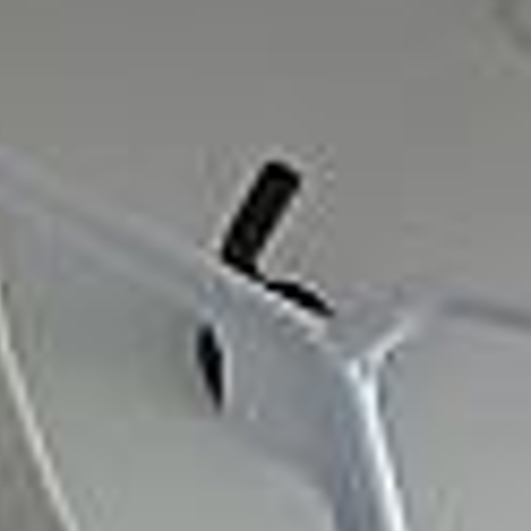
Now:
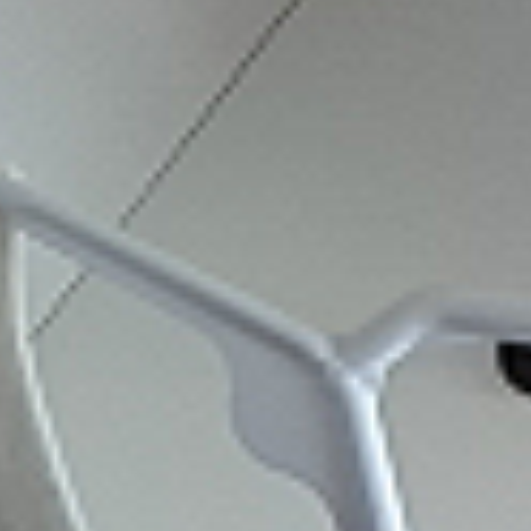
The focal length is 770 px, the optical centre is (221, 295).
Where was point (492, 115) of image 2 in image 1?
out of view
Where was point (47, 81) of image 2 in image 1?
out of view
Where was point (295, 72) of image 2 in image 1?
out of view
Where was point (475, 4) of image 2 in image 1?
out of view
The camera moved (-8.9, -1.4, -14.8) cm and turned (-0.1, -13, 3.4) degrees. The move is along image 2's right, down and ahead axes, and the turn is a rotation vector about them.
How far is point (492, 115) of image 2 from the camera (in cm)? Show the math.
Same point in image 1: out of view, so can't triangulate
Depth ≈ 41.4 cm
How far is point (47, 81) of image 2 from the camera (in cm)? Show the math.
Same point in image 1: out of view, so can't triangulate
Depth ≈ 41.6 cm
